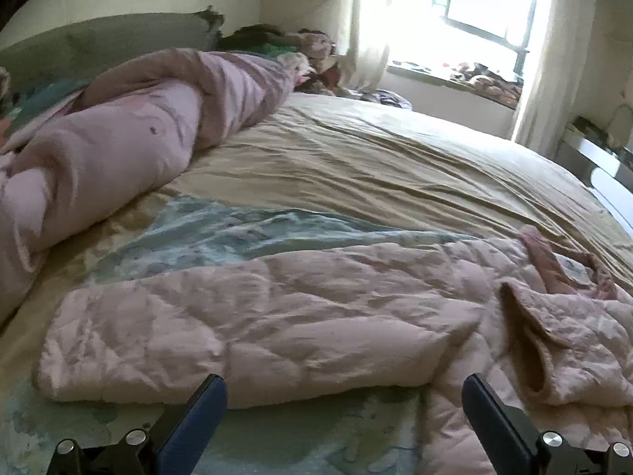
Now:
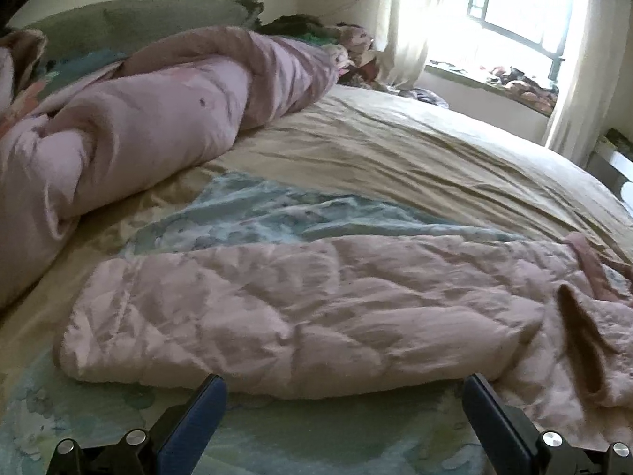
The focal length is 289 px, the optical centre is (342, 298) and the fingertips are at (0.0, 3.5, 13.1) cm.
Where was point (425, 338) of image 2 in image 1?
[340, 349]
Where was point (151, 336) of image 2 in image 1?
[109, 359]
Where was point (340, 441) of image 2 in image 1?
[269, 446]
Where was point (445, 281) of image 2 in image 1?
[371, 290]
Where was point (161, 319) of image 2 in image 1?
[117, 343]
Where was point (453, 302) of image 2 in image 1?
[377, 311]
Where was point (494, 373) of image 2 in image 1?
[424, 378]
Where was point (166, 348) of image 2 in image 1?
[121, 368]
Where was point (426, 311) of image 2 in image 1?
[347, 322]
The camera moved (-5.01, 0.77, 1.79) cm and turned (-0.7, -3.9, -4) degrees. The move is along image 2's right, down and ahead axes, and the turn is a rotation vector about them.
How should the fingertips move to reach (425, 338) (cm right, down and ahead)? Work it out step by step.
Match in image 1: (340, 349)
Lens distortion: small
With the camera's turn undone = (340, 349) rotated by (0.7, 3.9, 4) degrees = (356, 346)
Shift in x = 356 - 425 = -69 px
Pixels from centre = 356 - 342 = 14 px
Depth = (focal length * move right - pixels from centre * move ahead) / shift = (289 * (-5.01) - 14 * 1.79) / (-69) = (-1447.89 - 25.06) / (-69) = -1472.95 / (-69) = 21.3 cm
Right of the camera ~ 6.3 cm
Down from the camera ~ 3.1 cm
Offset = (right, down, depth) - fingertips = (6.3, 3.1, 21.3) - (0.0, 3.5, 13.1) = (6.3, -0.4, 8.2) cm
Between the fingers? no
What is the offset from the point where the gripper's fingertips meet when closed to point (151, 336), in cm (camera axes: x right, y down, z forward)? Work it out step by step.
Match in image 1: (109, 359)
Lens distortion: too large to triangulate
Depth ~ 19.5 cm
Right of the camera ~ -15.5 cm
Down from the camera ~ 3.1 cm
Offset = (right, down, depth) - fingertips = (-15.5, 3.1, 19.5) - (0.0, 3.5, 13.1) = (-15.5, -0.4, 6.4) cm
Between the fingers? no
